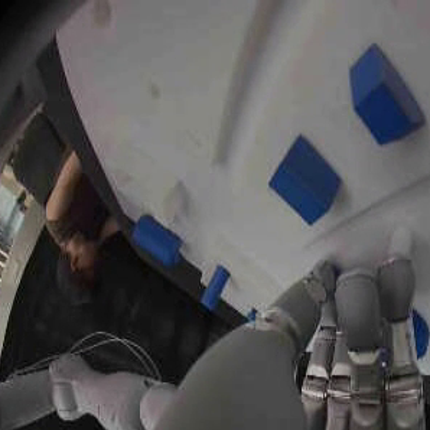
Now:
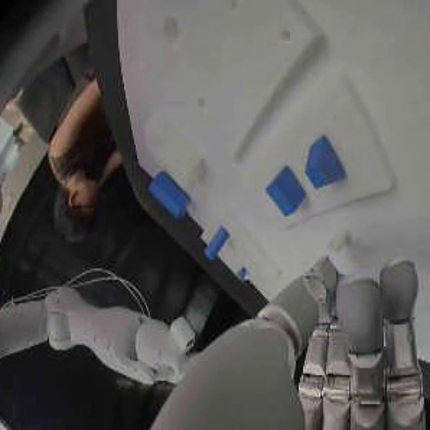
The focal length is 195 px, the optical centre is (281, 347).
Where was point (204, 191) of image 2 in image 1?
[191, 224]
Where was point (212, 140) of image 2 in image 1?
[183, 146]
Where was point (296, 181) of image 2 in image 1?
[319, 157]
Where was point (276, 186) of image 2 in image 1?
[289, 173]
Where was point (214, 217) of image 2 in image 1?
[208, 255]
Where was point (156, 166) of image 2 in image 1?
[135, 209]
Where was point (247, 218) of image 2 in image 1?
[248, 246]
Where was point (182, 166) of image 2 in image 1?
[154, 196]
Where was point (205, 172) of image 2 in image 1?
[186, 198]
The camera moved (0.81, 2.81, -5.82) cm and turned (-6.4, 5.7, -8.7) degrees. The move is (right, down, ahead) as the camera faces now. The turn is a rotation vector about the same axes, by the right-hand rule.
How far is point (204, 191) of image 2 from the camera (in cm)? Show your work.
Match in image 1: (191, 224)
Lens distortion: too large to triangulate
Depth ≈ 21.3 cm
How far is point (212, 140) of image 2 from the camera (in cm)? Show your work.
Match in image 1: (183, 146)
Lens distortion: too large to triangulate
Depth ≈ 12.6 cm
